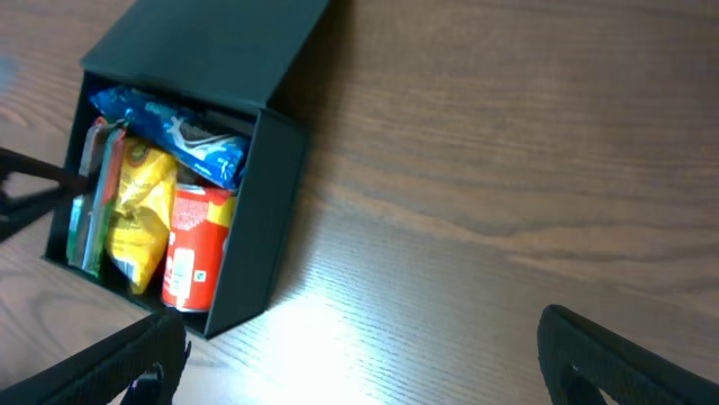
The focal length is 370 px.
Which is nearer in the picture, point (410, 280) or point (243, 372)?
point (410, 280)

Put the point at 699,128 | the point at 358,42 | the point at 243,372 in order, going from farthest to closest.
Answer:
1. the point at 243,372
2. the point at 358,42
3. the point at 699,128

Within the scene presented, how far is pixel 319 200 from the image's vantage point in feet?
1.090

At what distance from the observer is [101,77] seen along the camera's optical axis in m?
0.330

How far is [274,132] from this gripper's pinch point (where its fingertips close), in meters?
0.214

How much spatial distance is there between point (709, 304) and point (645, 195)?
8.0 cm

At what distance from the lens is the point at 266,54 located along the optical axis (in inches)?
11.06

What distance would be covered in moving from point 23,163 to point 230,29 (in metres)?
0.178

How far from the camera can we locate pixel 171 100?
345 millimetres

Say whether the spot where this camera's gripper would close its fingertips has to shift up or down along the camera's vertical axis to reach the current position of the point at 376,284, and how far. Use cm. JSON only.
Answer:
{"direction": "down", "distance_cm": 3.7}

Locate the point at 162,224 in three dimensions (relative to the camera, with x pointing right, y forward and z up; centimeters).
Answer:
(-17.4, 32.6, -2.1)

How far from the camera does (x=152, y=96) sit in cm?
31.8

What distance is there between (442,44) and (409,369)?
271 millimetres

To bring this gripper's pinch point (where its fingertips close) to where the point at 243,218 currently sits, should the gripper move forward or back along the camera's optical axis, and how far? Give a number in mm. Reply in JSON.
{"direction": "forward", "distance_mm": 177}

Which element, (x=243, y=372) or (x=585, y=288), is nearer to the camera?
(x=585, y=288)

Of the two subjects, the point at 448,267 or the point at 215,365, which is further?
the point at 215,365

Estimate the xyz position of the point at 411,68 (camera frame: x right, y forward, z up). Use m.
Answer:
(0.047, 0.308, 0.112)

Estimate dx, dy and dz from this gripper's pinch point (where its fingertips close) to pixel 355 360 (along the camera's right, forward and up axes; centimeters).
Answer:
(0.0, 22.3, -10.5)

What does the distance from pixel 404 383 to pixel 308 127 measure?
0.237 meters

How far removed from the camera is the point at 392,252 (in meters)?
0.310

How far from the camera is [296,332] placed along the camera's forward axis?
0.338 m

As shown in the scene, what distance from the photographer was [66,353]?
17.14 inches

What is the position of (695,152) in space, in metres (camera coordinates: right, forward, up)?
(0.230, 0.244, 0.033)

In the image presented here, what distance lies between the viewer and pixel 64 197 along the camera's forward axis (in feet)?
0.934

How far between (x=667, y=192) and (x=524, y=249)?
0.330 ft

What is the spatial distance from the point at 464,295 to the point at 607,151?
0.149 m

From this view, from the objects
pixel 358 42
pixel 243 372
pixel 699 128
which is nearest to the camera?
pixel 699 128
